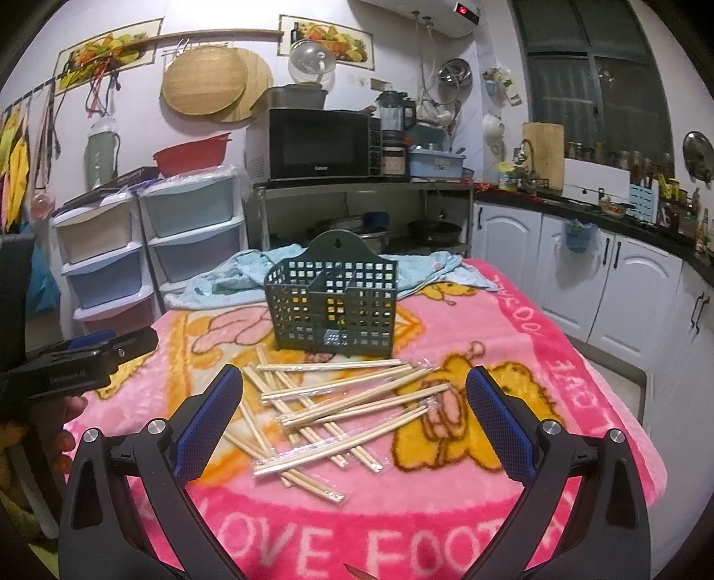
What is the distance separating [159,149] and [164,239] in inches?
19.17

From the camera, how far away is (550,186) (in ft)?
4.537

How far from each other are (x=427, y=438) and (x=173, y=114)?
4.367 ft

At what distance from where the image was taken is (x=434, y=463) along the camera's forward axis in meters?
0.215

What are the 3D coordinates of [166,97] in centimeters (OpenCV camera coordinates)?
(-76.8, -79.8, 69.6)

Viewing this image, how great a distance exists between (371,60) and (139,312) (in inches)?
67.08

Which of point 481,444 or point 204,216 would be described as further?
point 204,216

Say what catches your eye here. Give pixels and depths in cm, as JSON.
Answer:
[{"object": "black microwave", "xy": [319, 143], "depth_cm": 84.7}, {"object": "basket stand pastel plastic drawers", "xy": [192, 232], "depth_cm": 73.7}, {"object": "dark green utensil basket", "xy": [330, 308], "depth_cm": 37.2}]

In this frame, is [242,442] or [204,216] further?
[204,216]

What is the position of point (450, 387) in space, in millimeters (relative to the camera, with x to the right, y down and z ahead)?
(119, 117, 313)

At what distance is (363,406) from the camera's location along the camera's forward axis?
28.2cm

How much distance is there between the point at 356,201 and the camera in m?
1.433

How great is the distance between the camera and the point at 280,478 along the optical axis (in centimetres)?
20.4

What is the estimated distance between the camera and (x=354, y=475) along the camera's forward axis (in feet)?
0.687

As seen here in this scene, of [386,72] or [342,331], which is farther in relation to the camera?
[386,72]

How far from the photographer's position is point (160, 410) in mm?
263

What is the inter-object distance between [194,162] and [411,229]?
1195mm

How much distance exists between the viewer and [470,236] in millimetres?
1488
